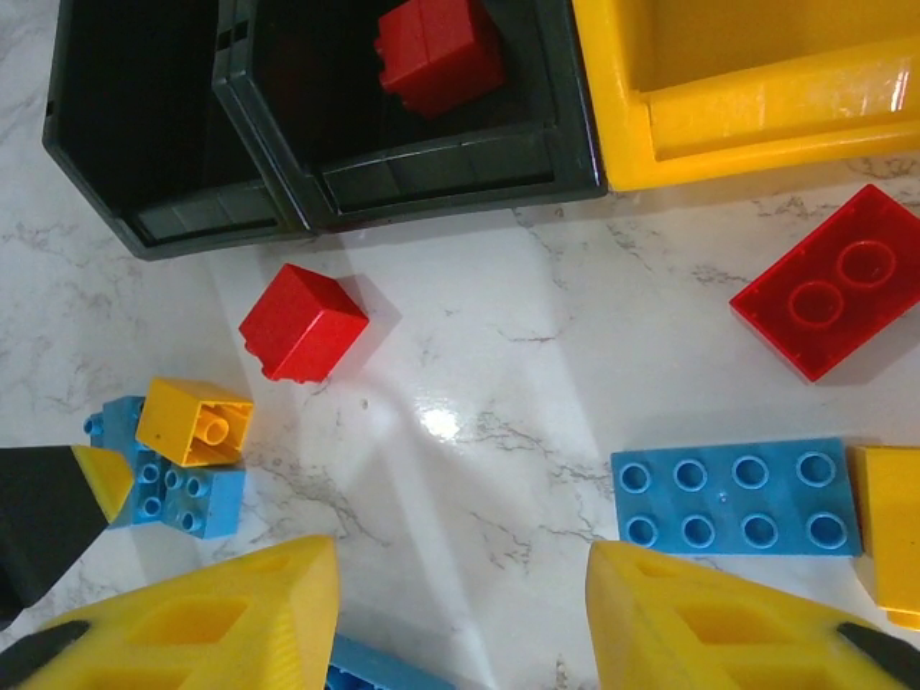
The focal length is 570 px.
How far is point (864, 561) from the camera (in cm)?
14.7
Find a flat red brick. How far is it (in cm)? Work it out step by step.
Location: (838, 281)
Endpoints: (805, 238), (882, 329)
Span in pixels = sqrt((882 - 805)**2 + (329 - 238)**2) = 119 px
True span ~ 3.2 cm
Distance from the camera = focal length * true span / span in pixels = 570 * 3.2 / 119 = 15.3 cm
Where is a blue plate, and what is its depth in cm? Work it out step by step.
Location: (736, 496)
Endpoints: (737, 444), (737, 555)
Span in pixels = 555 - 444 = 111 px
True span ~ 3.1 cm
Distance from the camera = focal length * true span / span in pixels = 570 * 3.1 / 111 = 15.9 cm
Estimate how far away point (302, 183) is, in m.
0.219
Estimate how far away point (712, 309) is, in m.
0.190
